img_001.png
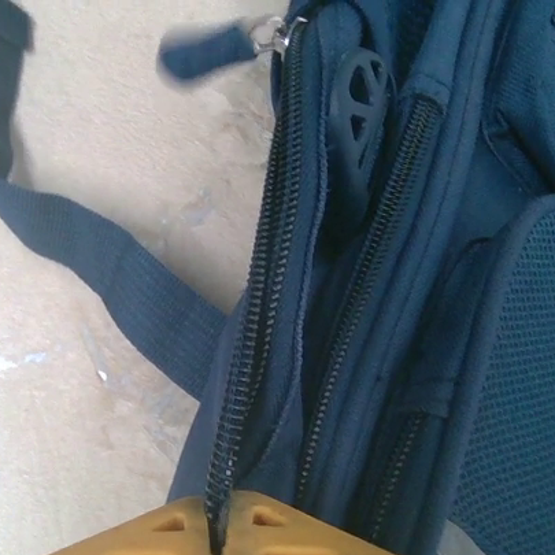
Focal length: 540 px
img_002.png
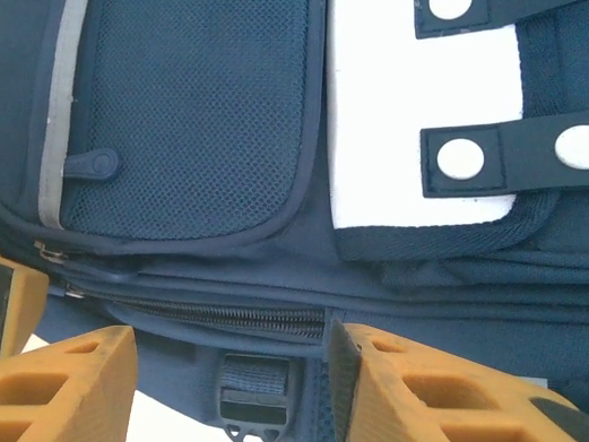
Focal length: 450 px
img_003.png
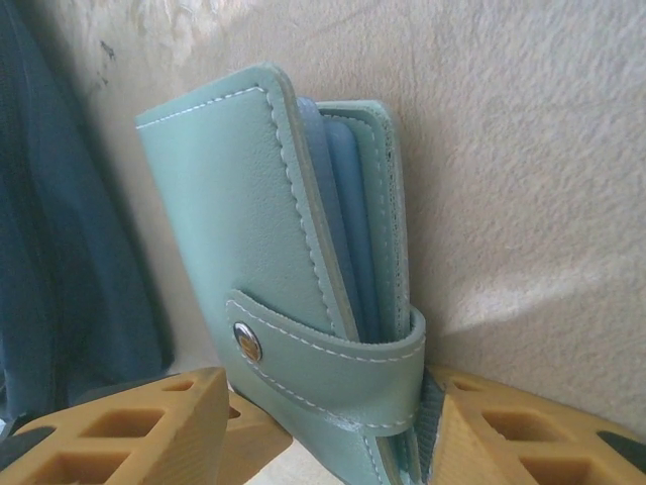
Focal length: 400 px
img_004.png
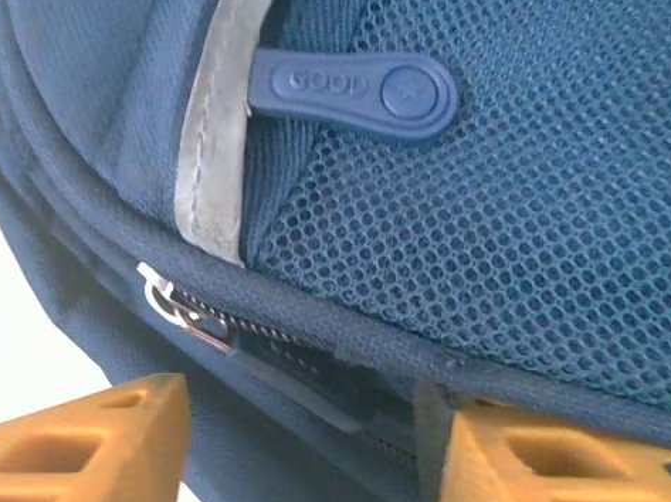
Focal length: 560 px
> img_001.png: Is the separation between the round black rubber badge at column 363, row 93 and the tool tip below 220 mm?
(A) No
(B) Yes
B
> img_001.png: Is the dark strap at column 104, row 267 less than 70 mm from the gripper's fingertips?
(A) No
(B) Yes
A
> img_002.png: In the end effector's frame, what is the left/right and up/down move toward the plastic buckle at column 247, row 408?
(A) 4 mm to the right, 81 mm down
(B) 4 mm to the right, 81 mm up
A
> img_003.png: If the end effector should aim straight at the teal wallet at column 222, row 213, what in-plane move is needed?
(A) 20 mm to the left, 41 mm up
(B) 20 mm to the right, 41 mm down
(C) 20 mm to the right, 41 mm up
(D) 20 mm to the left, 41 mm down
A
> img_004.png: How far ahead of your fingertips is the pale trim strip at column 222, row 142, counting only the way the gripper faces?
8 mm.
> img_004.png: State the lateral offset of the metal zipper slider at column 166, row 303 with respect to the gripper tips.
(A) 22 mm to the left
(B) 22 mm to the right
A
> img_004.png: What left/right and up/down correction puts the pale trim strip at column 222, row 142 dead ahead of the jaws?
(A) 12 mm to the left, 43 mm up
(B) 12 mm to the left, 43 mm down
A
